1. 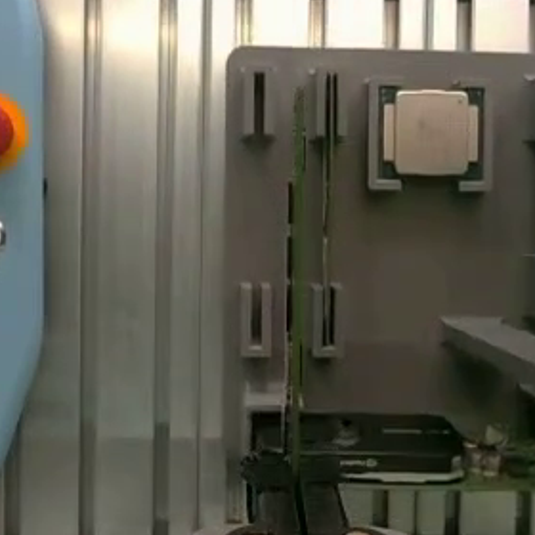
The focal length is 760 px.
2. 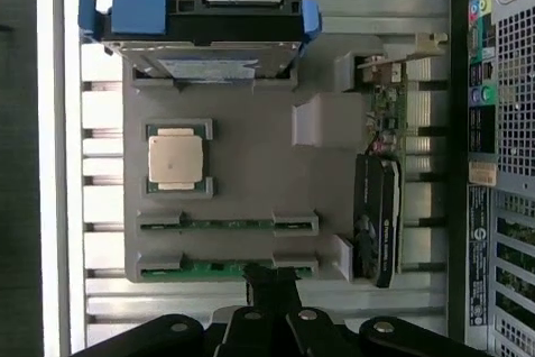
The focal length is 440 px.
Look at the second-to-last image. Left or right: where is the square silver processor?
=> right
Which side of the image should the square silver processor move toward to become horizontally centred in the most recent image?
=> right
